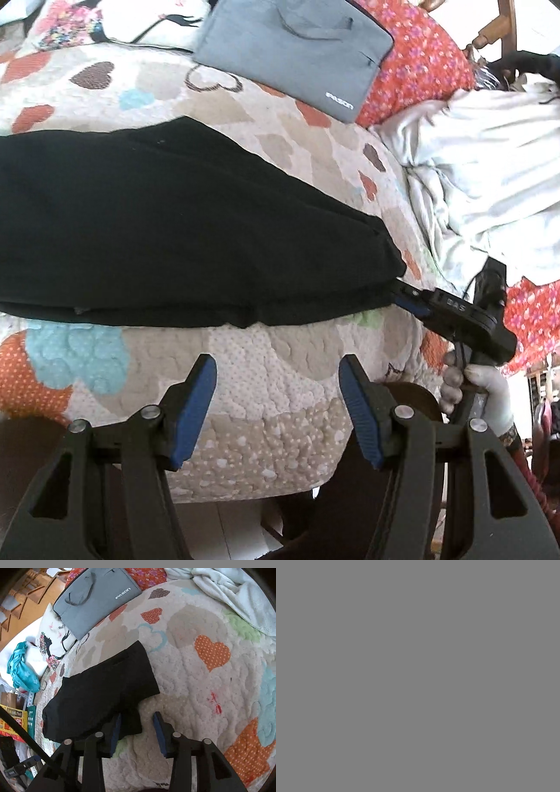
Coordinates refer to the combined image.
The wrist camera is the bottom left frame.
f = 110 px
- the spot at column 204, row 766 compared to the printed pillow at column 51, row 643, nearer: The spot at column 204, row 766
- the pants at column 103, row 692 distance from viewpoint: 165 mm
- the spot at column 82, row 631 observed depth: 403 mm
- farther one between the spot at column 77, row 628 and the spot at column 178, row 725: The spot at column 77, row 628
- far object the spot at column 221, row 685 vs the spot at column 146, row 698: The spot at column 146, row 698
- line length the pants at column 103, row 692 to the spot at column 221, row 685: 164 mm
